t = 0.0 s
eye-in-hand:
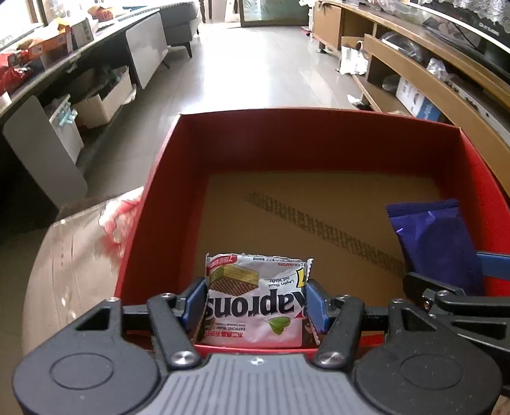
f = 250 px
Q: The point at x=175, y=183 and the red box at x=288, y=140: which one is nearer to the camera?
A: The point at x=175, y=183.
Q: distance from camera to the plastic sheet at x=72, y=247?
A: Around 20.4 centimetres.
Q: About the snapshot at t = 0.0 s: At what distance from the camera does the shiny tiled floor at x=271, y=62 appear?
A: Around 120.2 centimetres.
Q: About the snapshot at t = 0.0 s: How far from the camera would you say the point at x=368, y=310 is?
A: Around 8.8 centimetres.
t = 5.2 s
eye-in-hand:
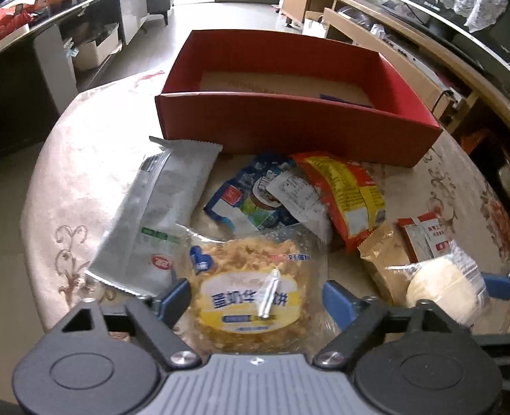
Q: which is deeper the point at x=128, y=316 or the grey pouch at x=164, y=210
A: The grey pouch at x=164, y=210.
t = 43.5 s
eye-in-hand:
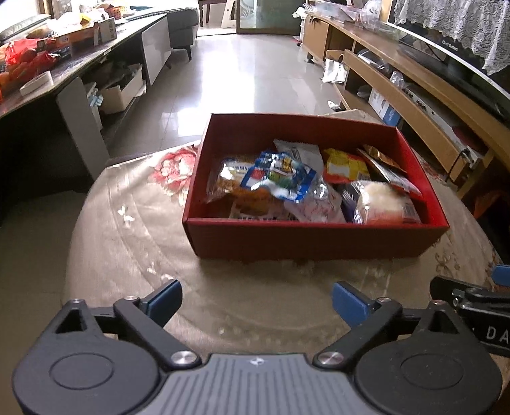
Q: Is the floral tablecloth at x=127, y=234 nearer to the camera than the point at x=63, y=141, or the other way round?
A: The floral tablecloth at x=127, y=234.
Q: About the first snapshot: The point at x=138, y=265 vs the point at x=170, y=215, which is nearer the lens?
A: The point at x=138, y=265.
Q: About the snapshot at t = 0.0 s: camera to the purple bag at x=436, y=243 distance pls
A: Around 14.1 centimetres.
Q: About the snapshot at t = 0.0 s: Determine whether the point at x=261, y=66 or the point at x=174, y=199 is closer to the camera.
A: The point at x=174, y=199.
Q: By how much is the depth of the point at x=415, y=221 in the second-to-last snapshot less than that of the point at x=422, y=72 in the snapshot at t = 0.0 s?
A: 19.5 centimetres.
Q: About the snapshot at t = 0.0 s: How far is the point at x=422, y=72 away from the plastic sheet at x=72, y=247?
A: Around 68.8 centimetres.
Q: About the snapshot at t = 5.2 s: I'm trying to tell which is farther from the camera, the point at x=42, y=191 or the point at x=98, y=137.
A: The point at x=98, y=137.
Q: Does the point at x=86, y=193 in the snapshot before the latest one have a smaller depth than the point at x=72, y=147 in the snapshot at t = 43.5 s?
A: Yes.
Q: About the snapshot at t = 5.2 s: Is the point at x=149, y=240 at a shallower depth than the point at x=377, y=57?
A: Yes.
